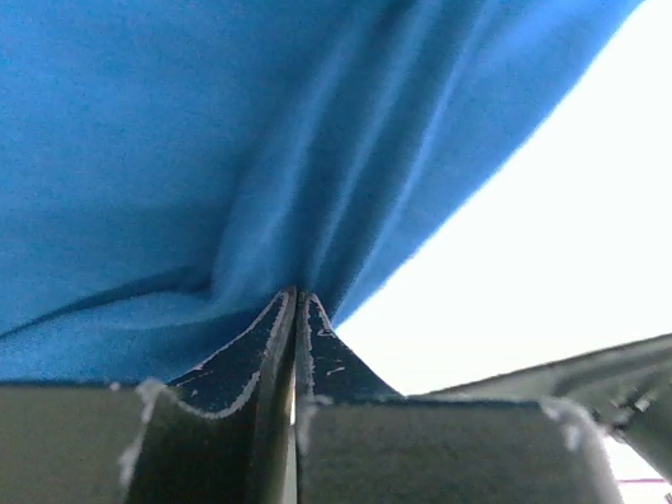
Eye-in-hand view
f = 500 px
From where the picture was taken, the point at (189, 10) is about 4.3 inches away.
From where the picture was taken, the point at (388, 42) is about 5.1 inches away.
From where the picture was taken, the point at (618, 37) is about 6.6 inches away.
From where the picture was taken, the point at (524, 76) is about 6.0 inches away.
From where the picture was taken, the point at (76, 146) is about 4.7 inches away.
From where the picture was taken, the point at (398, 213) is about 6.4 inches away.
